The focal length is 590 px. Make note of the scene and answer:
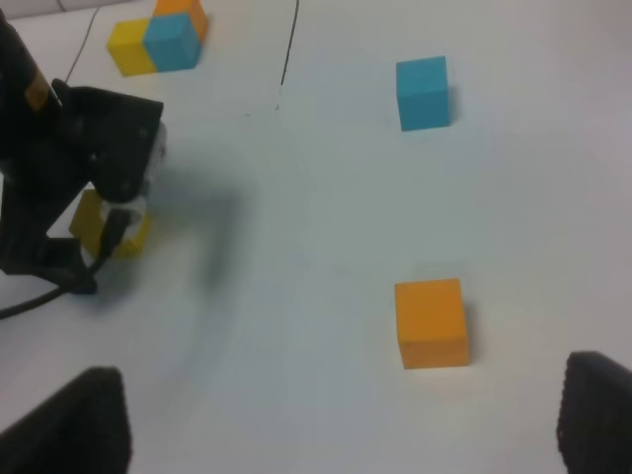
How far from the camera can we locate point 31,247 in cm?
36.6

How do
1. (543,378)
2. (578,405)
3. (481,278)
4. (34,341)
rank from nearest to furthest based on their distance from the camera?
(578,405) → (543,378) → (481,278) → (34,341)

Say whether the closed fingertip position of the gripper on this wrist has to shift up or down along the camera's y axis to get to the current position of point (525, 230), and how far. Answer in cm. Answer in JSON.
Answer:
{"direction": "up", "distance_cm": 3.8}

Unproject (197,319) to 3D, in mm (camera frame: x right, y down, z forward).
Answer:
(-85, 57, 432)

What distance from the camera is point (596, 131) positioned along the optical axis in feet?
1.49

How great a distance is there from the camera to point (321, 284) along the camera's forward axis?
0.43m

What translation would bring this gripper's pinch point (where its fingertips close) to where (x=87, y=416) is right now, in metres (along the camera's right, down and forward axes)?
(-0.043, -0.001, -0.017)

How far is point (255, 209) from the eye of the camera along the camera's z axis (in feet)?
1.59

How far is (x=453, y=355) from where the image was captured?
359 millimetres

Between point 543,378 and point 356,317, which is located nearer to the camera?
point 543,378

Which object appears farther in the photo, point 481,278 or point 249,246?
point 249,246

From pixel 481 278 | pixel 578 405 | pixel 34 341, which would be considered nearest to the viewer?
pixel 578 405

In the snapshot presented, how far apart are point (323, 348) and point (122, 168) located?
0.17 m

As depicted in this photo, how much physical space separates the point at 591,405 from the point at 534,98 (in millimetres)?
432

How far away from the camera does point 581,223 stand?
1.339 feet

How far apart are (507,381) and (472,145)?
20.0 cm

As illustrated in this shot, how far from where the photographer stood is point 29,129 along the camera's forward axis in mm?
340

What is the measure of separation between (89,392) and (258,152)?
0.44 meters

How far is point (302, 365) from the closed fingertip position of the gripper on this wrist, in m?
0.28

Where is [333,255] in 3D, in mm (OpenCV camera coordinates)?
(15, 11, 440)

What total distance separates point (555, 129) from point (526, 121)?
2.3cm

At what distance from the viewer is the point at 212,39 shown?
65.6 centimetres

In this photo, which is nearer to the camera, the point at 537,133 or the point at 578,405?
the point at 578,405

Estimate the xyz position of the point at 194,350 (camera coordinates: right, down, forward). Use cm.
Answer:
(-8.4, 7.7, 41.7)

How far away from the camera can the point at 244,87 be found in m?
0.59

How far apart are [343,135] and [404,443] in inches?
10.64

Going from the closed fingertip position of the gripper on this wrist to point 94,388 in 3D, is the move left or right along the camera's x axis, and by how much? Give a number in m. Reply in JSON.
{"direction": "left", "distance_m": 0.043}
